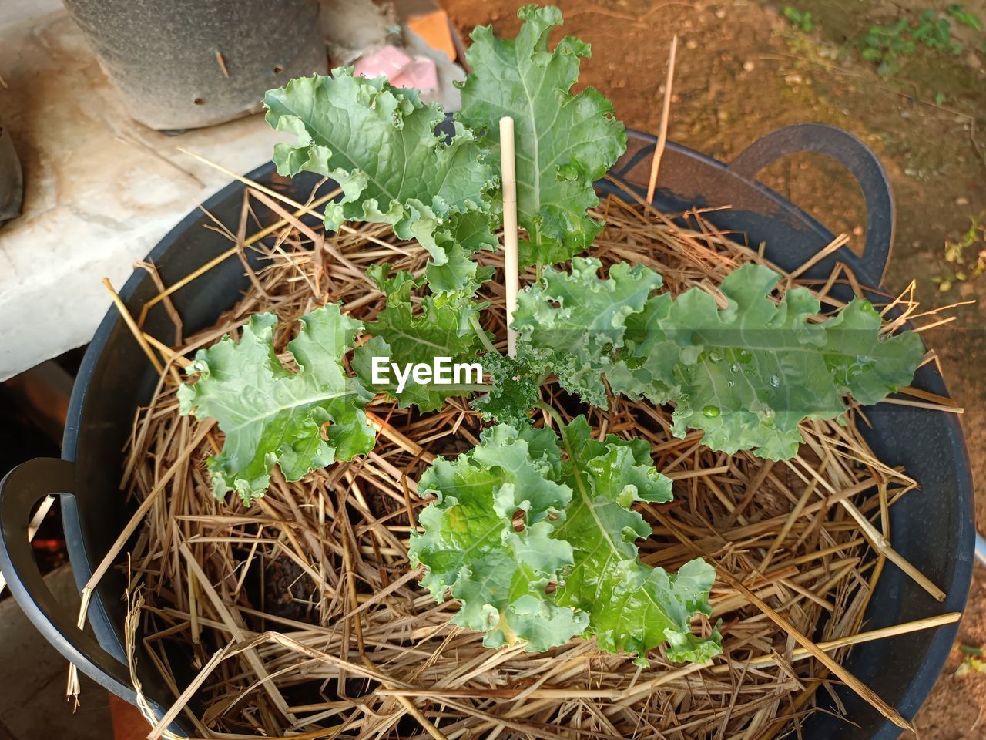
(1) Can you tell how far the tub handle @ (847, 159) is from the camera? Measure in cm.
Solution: approximately 59.9 cm
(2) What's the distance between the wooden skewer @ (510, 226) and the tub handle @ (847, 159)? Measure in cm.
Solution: approximately 20.8 cm
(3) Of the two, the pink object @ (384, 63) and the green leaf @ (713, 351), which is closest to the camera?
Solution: the green leaf
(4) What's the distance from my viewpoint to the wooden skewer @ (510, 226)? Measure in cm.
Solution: approximately 53.3 cm
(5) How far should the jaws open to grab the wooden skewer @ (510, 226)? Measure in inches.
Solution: approximately 0.2 in
